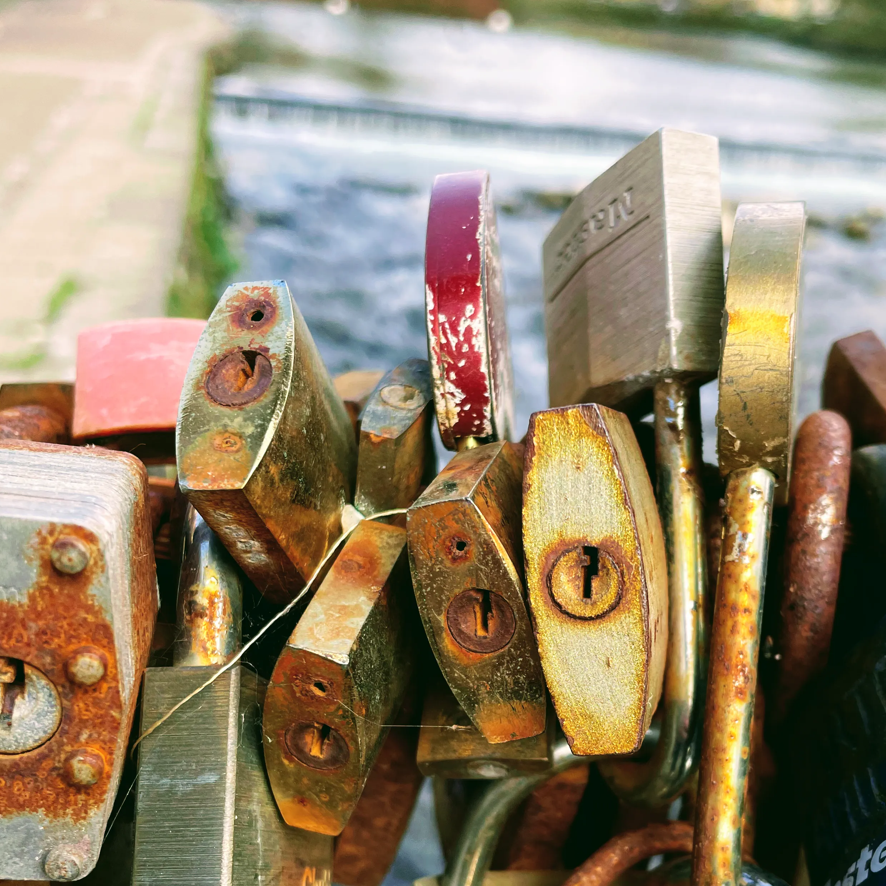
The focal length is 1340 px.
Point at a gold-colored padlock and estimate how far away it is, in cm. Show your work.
Pixel: (595, 574)
Edge pixels: (578, 407), (612, 753)
Size in pixels = sqrt((612 - 578)**2 + (753 - 407)**2) = 348 px
Actual size ~ 3.5 cm
Distance = focal length * actual size / size in pixels = 1340 * 3.5 / 348 = 13.5 cm
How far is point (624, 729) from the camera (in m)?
0.14
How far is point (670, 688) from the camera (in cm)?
15.2
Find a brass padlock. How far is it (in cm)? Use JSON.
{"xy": [743, 548], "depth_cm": 14.8}
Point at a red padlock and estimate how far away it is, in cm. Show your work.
Pixel: (133, 384)
Edge pixels: (114, 448), (152, 320)
Size in pixels = sqrt((152 - 114)**2 + (448 - 320)**2) = 134 px
Actual size ~ 1.7 cm
Distance = focal length * actual size / size in pixels = 1340 * 1.7 / 134 = 17.0 cm
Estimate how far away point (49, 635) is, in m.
0.13
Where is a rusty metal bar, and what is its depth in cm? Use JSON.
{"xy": [730, 718], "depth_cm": 14.5}
